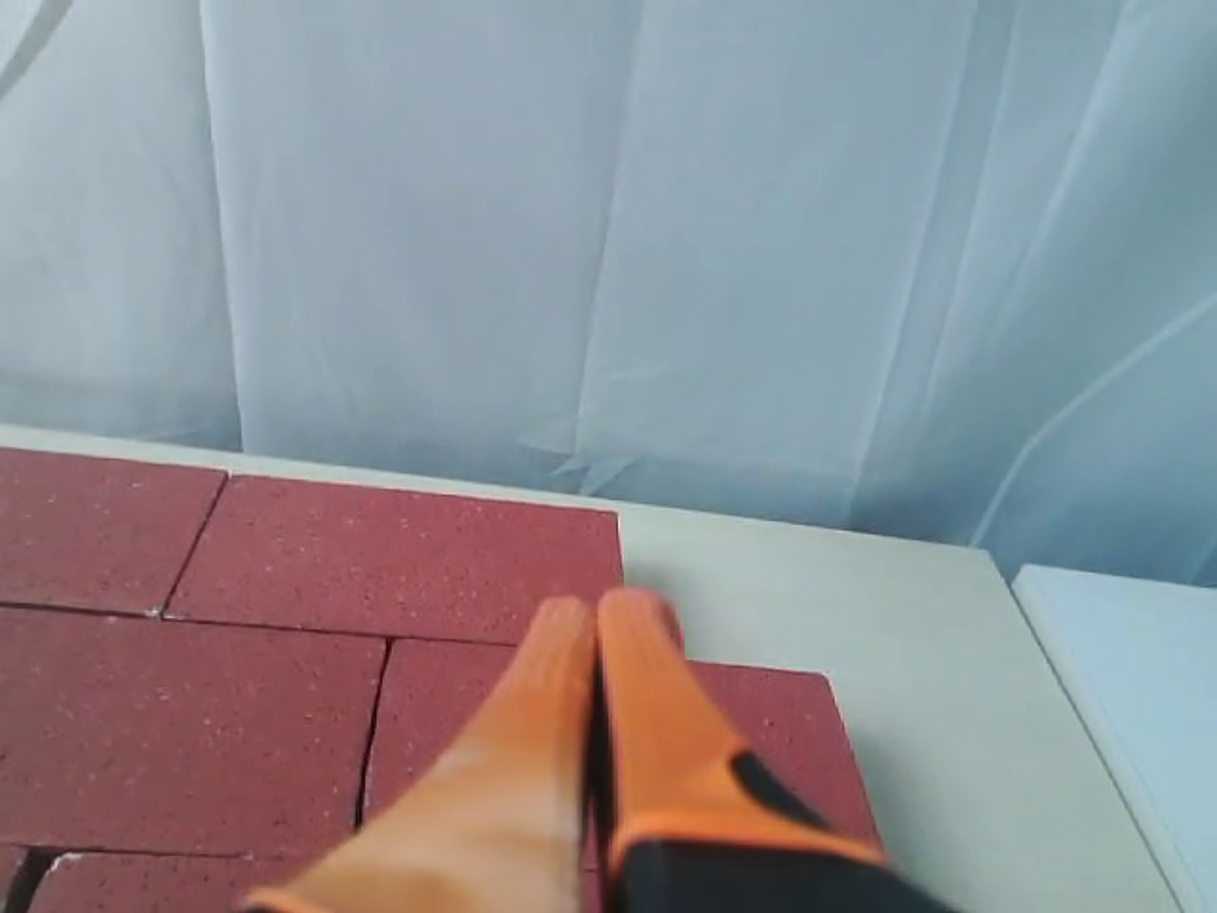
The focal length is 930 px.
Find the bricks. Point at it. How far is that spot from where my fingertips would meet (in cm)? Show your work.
Where the fingertips would meet: at (602, 664), depth ≈ 12.0 cm
Bricks: at (402, 552), depth ≈ 54.0 cm
Forward = object depth - fingertip depth = 54.0 - 12.0 = 42.0 cm
Right of the fingertips ≈ -11.7 cm
Down from the fingertips ≈ 4.7 cm
Straight-line distance = √(forward² + right² + down²) = √(42.0² + (-11.7)² + 4.7²) = 43.9 cm
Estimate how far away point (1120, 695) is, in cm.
59.7
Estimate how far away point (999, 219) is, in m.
0.594
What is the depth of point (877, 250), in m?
0.607
